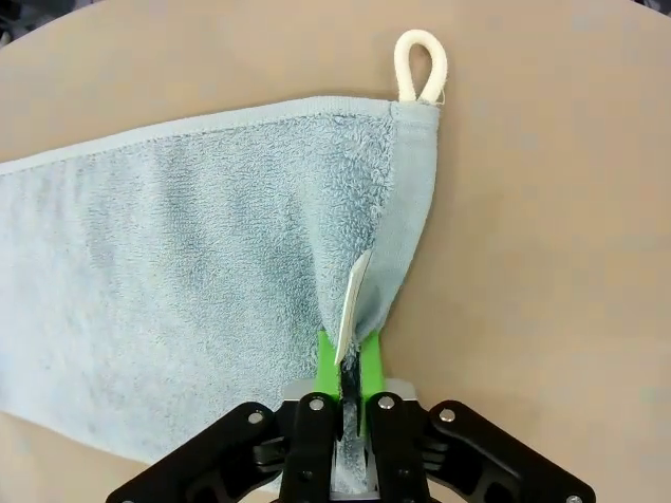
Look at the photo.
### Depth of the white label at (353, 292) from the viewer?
About 12.7 centimetres

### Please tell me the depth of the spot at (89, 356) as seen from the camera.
About 18.4 centimetres

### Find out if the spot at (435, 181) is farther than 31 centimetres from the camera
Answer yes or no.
No

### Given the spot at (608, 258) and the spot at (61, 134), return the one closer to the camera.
The spot at (608, 258)

